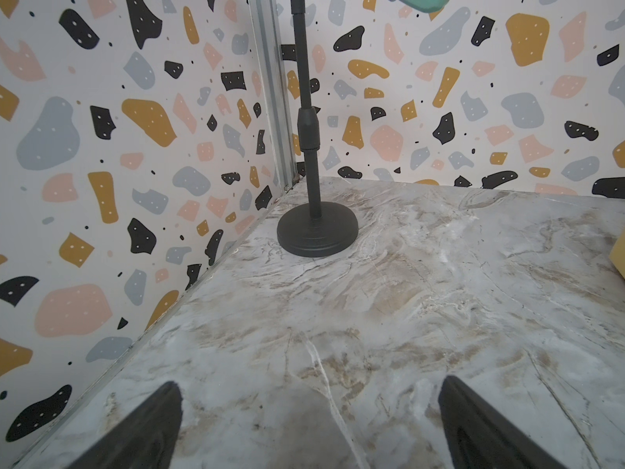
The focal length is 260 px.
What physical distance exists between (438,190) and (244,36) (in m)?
0.386

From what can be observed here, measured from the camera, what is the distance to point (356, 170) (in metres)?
0.529

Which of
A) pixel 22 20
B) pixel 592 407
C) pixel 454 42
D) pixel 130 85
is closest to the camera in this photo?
pixel 592 407

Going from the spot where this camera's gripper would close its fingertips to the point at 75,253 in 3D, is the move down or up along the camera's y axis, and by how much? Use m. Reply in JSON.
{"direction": "up", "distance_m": 0.038}

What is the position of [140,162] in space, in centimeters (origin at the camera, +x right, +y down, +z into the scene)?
(-19.8, -7.6, 30.3)

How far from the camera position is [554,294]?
0.253 meters

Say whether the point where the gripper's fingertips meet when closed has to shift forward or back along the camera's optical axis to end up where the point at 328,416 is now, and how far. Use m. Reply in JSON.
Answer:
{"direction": "forward", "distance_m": 0.095}

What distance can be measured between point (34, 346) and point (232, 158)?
0.316 metres

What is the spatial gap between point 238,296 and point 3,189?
0.208m

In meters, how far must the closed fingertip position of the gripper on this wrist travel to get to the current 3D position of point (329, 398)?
0.123

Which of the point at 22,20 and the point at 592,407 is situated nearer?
the point at 592,407

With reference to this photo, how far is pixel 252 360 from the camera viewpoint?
228 millimetres

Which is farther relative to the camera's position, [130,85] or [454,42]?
[454,42]

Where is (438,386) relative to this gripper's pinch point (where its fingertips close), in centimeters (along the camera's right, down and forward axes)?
(9.8, 5.2, 10.4)

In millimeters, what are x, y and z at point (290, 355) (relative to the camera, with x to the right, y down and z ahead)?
(-19, 100, 228)

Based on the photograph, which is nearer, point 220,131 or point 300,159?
point 220,131

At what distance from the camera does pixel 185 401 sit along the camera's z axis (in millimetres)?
205

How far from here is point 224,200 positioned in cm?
42.8

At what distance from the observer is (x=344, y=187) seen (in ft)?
1.575

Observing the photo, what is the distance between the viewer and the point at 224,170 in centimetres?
42.2

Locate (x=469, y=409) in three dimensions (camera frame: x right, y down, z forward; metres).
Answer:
(0.046, 0.048, 0.075)

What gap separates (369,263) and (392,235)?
62 mm

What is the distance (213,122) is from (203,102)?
27mm

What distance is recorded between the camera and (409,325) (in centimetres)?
24.1

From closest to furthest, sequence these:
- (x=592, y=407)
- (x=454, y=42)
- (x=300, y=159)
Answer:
(x=592, y=407) → (x=454, y=42) → (x=300, y=159)

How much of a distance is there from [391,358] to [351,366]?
34 mm

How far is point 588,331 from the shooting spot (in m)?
0.220
